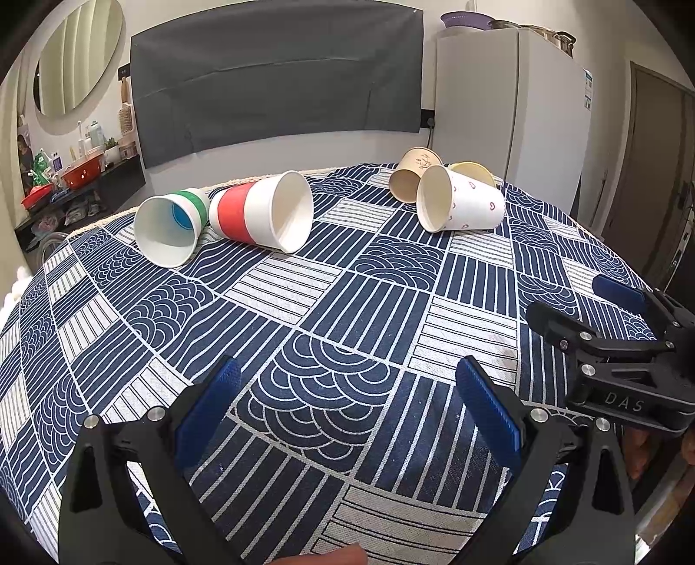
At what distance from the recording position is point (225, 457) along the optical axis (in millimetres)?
105

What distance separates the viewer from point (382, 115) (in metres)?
0.920

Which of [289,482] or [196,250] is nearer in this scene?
[289,482]

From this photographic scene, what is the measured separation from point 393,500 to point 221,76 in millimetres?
1119

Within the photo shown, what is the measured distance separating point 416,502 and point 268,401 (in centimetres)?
9.5

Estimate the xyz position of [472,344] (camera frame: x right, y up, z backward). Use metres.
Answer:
(0.085, -0.042, -0.164)

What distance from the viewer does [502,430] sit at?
0.214ft

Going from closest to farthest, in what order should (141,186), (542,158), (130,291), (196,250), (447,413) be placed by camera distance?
1. (447,413)
2. (130,291)
3. (196,250)
4. (542,158)
5. (141,186)

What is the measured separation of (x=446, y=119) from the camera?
895 millimetres

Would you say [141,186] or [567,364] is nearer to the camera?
[567,364]

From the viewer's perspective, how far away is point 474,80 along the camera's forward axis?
0.663 m

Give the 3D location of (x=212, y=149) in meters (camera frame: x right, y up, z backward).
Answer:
(-0.509, 0.508, -0.834)

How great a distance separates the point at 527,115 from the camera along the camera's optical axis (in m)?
0.526

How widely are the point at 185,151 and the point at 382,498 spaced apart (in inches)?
44.43

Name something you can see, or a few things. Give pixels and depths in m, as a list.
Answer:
- bench (348, 304): 0.195 m

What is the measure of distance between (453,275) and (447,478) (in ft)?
0.550

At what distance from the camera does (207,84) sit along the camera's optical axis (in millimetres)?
666

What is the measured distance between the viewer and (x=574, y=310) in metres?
0.184
